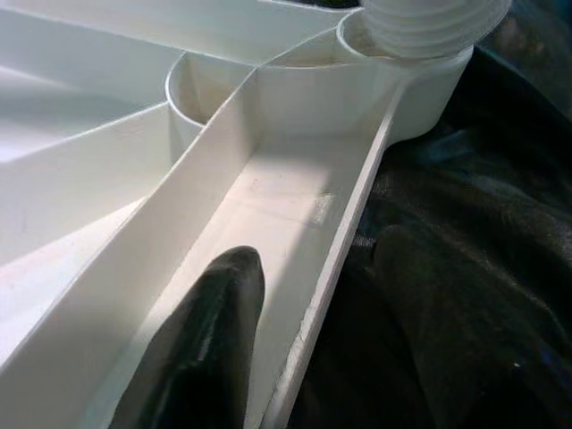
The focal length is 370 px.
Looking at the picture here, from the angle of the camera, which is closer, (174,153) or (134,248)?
(134,248)

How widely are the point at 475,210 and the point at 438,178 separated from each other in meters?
0.02

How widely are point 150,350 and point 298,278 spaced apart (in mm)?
69

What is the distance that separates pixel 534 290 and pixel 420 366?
7.1 cm

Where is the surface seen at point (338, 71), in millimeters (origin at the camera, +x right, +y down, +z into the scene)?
(20, -60, 154)

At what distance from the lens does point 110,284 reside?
0.355 feet

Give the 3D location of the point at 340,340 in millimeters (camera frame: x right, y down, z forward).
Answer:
(14, 36, 102)

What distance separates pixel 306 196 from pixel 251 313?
3.48 inches

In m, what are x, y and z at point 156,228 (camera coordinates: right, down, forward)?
(-0.046, 0.005, 0.125)

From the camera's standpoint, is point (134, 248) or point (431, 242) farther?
point (134, 248)

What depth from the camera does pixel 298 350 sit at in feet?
0.27

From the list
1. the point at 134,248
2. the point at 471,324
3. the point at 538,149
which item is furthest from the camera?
the point at 538,149

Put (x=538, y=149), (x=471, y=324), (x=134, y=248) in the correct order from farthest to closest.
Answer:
(x=538, y=149), (x=134, y=248), (x=471, y=324)

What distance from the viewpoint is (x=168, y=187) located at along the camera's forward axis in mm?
131

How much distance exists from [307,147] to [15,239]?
0.13m

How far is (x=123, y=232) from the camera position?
0.12 metres

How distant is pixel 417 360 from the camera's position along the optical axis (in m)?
0.08

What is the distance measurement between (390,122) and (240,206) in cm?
7.0

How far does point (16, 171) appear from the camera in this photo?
0.13m

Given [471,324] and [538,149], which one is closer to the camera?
[471,324]

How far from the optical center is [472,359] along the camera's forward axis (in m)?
0.06

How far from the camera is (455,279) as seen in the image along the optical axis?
0.07 m

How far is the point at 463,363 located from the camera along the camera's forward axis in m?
0.06
